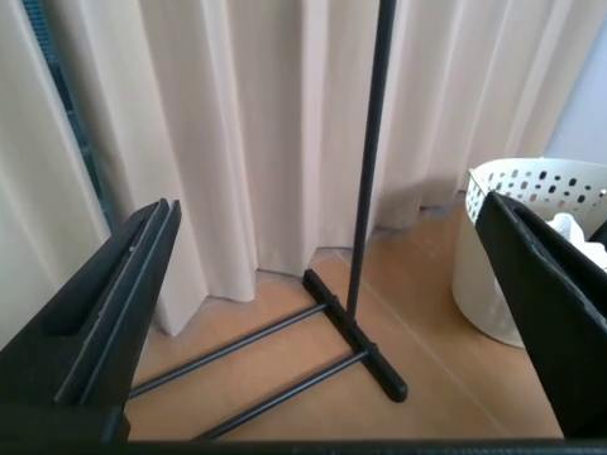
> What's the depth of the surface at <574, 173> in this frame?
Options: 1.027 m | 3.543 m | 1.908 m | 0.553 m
1.027 m
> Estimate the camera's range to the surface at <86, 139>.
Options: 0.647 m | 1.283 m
0.647 m
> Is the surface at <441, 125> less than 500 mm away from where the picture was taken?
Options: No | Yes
No
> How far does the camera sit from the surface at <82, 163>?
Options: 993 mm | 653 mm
653 mm
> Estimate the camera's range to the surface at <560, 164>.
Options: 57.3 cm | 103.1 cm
103.1 cm
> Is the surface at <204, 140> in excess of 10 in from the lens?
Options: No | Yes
Yes
